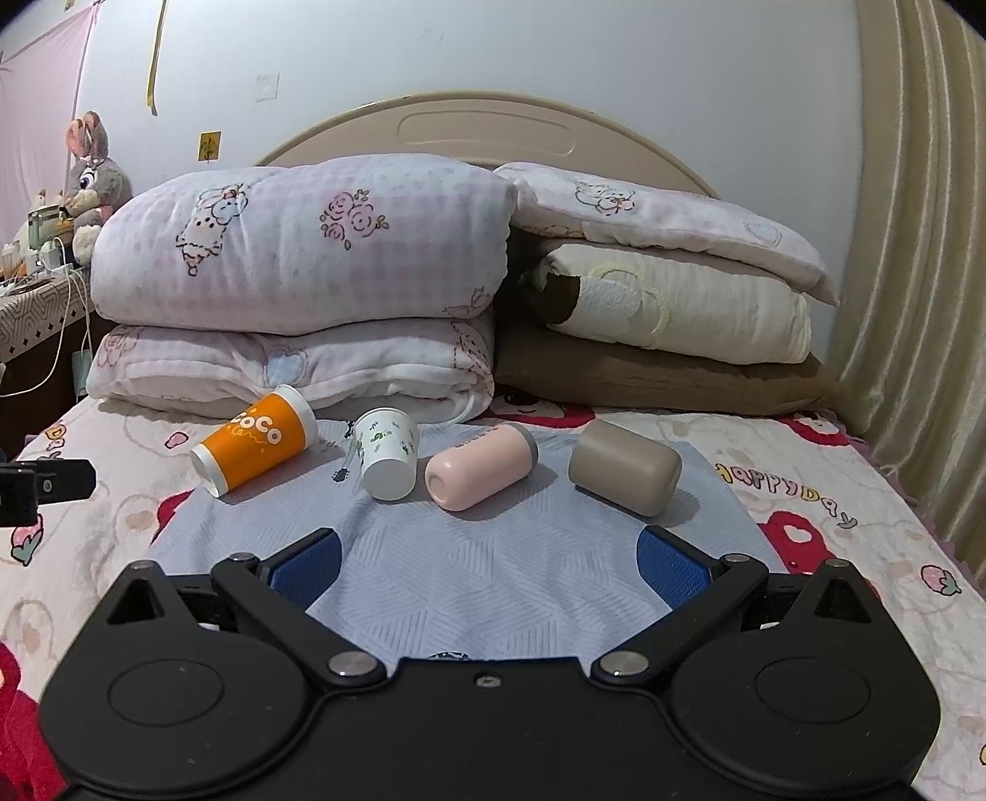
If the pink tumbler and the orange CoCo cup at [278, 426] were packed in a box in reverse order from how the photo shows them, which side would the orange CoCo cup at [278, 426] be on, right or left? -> Right.
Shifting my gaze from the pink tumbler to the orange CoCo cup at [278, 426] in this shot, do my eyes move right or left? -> Left.
